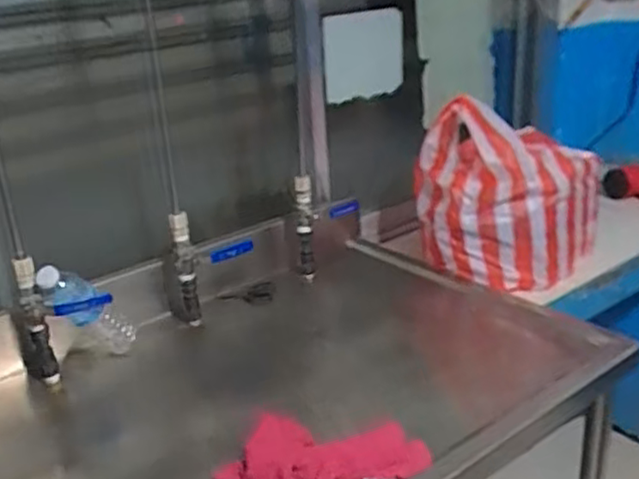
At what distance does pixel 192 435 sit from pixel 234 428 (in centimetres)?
6.0

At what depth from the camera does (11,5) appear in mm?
1410

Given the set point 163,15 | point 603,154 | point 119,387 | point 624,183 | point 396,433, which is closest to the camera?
point 396,433

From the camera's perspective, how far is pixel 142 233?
1.333 metres

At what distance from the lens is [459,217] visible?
4.022 ft

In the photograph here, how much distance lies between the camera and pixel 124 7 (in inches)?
53.71

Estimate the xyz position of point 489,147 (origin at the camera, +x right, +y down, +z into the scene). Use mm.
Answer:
(295, -161, 1181)

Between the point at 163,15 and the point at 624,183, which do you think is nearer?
the point at 163,15

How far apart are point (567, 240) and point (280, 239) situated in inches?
20.99

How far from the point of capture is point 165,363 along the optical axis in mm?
1151

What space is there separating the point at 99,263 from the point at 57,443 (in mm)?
508

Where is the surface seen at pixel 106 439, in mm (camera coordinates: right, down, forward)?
(-297, 281, 915)

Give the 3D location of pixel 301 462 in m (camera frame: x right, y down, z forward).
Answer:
(-0.021, 0.269, 0.803)

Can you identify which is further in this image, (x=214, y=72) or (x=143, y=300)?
(x=214, y=72)

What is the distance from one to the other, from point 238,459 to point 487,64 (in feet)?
3.912

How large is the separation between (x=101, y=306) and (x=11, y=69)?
2.330 feet

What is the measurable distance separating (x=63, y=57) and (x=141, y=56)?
0.584 ft

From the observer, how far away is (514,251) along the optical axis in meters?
1.230

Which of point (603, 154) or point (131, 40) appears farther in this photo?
point (603, 154)

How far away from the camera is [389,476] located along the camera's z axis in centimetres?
79.7

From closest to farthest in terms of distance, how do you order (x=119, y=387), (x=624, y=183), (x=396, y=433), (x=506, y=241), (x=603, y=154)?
(x=396, y=433)
(x=119, y=387)
(x=506, y=241)
(x=624, y=183)
(x=603, y=154)

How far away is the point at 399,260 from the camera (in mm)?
1324

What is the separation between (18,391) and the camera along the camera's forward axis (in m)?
1.041
